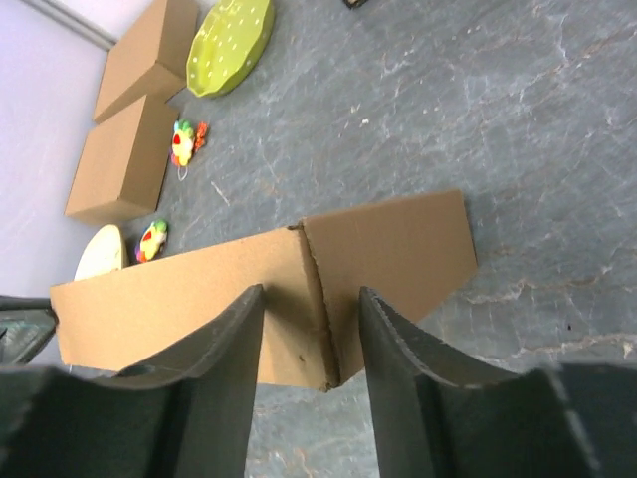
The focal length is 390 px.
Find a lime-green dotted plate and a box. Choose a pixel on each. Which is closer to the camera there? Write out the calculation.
Lime-green dotted plate: at (233, 35), depth ≈ 59.8 cm
Box: at (408, 248), depth ≈ 19.7 cm
Compare the depths: 19.7 < 59.8
Answer: box
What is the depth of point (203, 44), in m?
0.648
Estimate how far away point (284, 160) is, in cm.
45.3
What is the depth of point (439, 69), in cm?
34.5
